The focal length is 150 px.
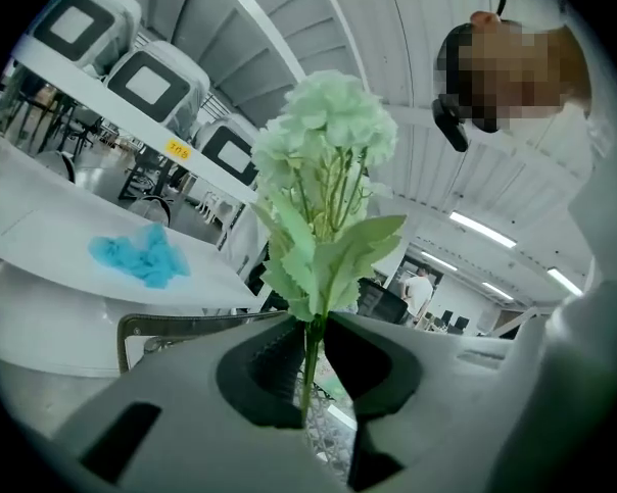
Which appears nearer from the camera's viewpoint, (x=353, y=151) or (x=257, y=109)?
(x=353, y=151)

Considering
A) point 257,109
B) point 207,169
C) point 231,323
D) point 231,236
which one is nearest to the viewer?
point 207,169

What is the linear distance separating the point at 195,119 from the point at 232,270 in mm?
753

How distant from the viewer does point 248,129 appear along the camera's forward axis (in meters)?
0.498

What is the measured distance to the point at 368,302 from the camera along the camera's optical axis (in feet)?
3.529

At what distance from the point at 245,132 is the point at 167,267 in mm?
581

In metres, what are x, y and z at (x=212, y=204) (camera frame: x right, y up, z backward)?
(-2.056, 0.894, -2.930)

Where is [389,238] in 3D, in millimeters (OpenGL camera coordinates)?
(52, 5, -92)

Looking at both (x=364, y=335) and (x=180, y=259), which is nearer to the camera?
(x=364, y=335)

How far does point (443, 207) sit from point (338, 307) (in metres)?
3.504

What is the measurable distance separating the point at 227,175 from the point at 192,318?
15.79 inches

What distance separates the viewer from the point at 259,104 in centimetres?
58.3

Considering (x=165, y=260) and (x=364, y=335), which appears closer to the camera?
(x=364, y=335)

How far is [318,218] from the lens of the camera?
0.324 feet

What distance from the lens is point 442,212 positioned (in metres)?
2.494

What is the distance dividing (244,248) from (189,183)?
11.157 feet

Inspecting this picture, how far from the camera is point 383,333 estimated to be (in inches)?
2.73

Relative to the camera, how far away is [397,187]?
258.7cm

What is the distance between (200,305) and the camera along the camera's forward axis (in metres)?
0.476

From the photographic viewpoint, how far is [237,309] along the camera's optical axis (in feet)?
2.215

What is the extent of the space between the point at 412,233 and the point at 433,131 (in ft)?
8.503

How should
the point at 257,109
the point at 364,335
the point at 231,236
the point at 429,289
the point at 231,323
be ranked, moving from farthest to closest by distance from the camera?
the point at 429,289 → the point at 231,236 → the point at 257,109 → the point at 231,323 → the point at 364,335

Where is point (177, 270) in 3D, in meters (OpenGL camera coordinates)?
(-0.478, -0.093, -0.459)
